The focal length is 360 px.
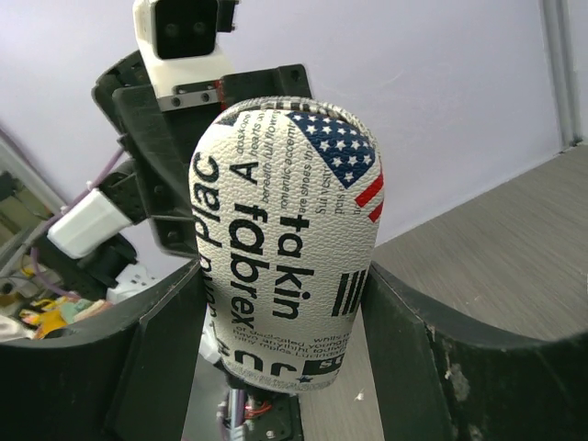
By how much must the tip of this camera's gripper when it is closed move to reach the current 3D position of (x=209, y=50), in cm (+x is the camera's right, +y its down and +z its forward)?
(-5.0, -13.2, 8.6)

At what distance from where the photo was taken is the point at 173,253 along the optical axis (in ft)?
0.731

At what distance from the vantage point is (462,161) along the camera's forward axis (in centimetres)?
78.9

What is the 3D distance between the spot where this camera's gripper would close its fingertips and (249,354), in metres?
0.040

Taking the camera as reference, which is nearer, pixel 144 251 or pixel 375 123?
pixel 375 123

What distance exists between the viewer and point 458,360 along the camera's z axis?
0.062 meters

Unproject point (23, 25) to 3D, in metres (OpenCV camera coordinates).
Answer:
(-0.433, -0.325, 0.583)

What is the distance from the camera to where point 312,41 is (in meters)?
0.649

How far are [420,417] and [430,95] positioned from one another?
748 mm

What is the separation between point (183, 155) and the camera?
207 millimetres

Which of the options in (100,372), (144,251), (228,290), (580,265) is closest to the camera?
(100,372)

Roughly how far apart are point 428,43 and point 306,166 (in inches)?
27.64

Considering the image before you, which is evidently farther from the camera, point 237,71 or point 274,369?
point 237,71

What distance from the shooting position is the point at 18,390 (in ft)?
0.161

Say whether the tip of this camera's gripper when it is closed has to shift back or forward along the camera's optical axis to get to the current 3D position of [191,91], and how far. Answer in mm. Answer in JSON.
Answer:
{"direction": "forward", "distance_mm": 78}

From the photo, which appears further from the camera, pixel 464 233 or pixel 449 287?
pixel 464 233

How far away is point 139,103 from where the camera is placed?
20.3cm

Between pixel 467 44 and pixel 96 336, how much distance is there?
0.800 meters

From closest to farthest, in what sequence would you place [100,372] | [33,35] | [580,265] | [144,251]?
[100,372]
[580,265]
[33,35]
[144,251]

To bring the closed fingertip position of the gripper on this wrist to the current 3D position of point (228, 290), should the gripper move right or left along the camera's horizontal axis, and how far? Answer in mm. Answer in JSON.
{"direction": "left", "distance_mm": 20}

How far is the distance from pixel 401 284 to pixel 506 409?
58 mm

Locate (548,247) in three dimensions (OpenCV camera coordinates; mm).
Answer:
(426, 38, 584)

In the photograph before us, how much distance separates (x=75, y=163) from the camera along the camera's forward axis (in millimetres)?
699

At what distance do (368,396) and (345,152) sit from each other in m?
0.531

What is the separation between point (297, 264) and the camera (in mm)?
119

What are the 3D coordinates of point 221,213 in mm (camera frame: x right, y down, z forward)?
(-21, -3, 112)

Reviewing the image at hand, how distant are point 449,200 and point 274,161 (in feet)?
2.693
